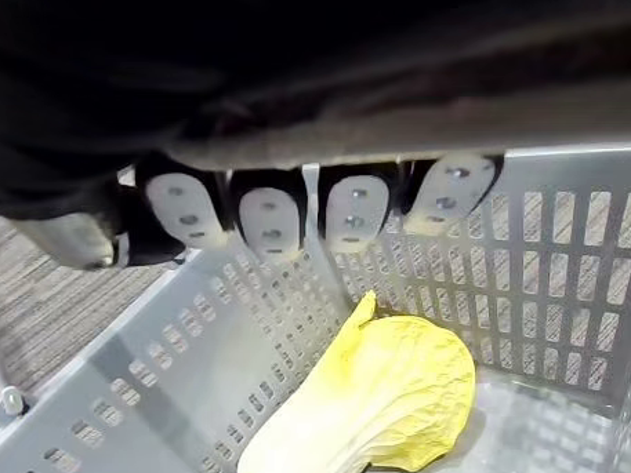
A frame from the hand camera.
1. At what distance from the camera does the yellow cabbage at <359, 424> appear (centimeters)? Round it.
Roughly 27 cm from the viewpoint.
2. Check which of the surface at <624, 243> and the surface at <341, 255> is farther from the camera.
The surface at <341, 255> sits farther back.
3. Find the distance between the surface at <408, 454> and the camera. (in centimeters) Round it.
27 cm.
4. From the camera, how far is the surface at <457, 439> (centimeters)? Round it.
About 28 cm from the camera.
5. What distance is the basket at <613, 265> from the camera at (centimeters)? Round it.
About 22 cm.
6. What distance separates the surface at <576, 302> from the camera (centimeters)? Round it.
It's roughly 25 cm from the lens.
7. What is the distance between the camera and the surface at <321, 399> (centimeters)? Round it.
Looks like 28 cm.
